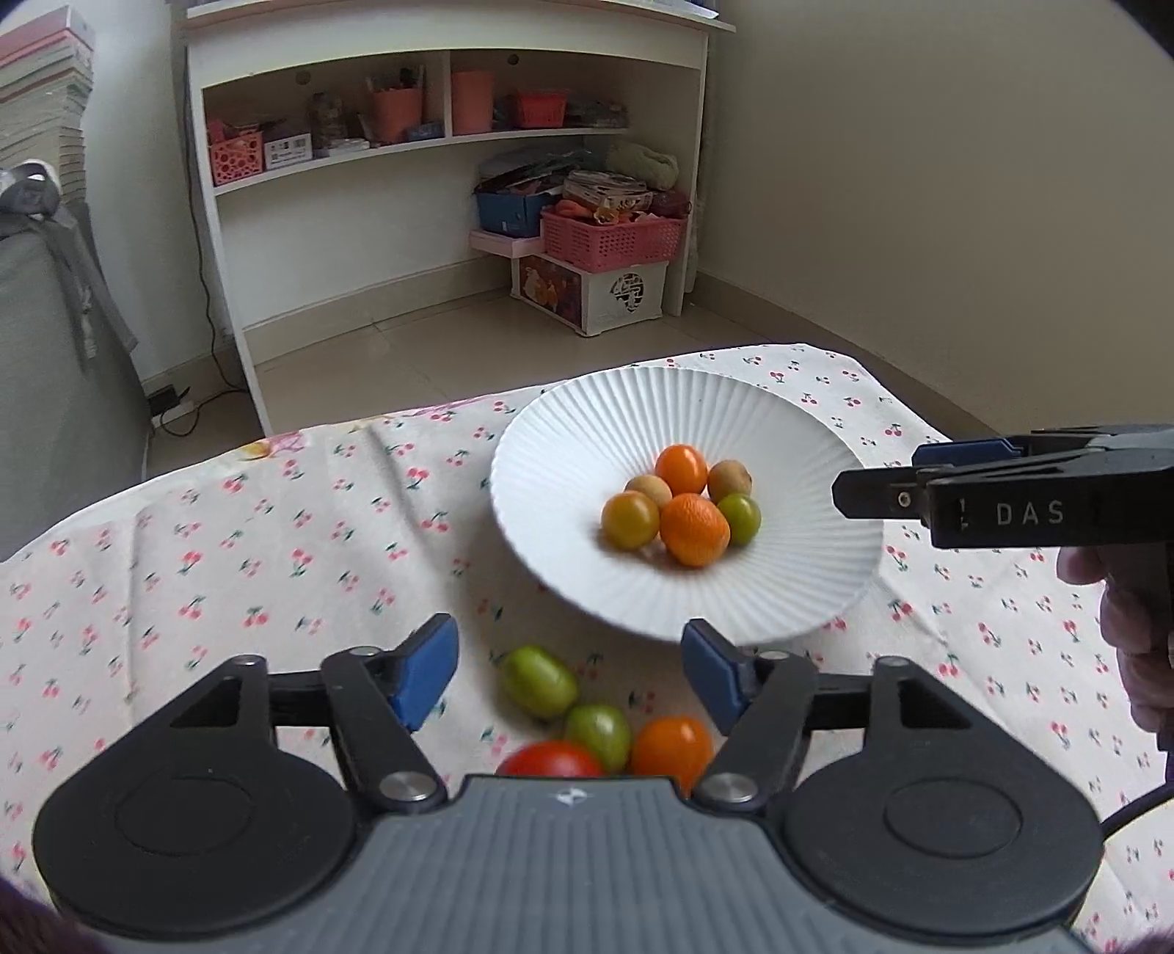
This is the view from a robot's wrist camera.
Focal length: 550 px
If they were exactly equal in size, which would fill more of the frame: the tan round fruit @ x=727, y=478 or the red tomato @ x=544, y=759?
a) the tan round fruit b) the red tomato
b
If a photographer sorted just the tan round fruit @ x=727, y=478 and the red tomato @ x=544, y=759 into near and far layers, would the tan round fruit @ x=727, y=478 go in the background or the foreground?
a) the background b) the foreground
a
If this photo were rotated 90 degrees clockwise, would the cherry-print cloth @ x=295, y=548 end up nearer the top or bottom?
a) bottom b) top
b
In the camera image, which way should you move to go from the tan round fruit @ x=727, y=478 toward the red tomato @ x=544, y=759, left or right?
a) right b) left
b
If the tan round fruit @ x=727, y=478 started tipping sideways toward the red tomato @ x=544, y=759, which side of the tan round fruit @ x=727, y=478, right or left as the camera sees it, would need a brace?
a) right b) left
b
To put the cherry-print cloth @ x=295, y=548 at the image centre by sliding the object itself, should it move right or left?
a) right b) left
a
